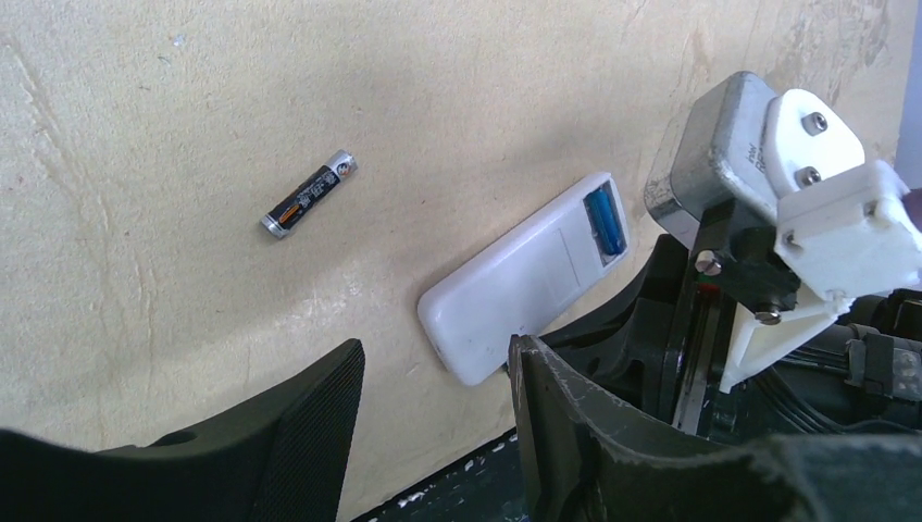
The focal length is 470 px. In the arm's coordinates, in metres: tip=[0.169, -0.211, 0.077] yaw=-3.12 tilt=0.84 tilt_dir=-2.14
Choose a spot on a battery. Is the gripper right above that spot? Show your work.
Battery: pixel (340, 165)
Where the gripper would land: (364, 296)
Error right in the picture ≈ -0.013 m
Error up in the picture ≈ 0.055 m
Picture right, in the arm's axes = (cos(yaw), sin(yaw)) = (cos(-3.12), sin(-3.12)) = (-1.000, -0.022)
Picture up, in the arm's axes = (-sin(yaw), cos(yaw)) = (0.022, -1.000)
Move = error right × picture right + error up × picture up = -0.013 × (-1.000, -0.022) + 0.055 × (0.022, -1.000) = (0.014, -0.055) m
New position = tip + move = (0.169, -0.211) + (0.014, -0.055) = (0.183, -0.266) m
Length of the move = √(0.014² + (-0.055)²) = 0.057 m
Lined up (within 0.02 m)? 0.057 ≥ 0.02, so no
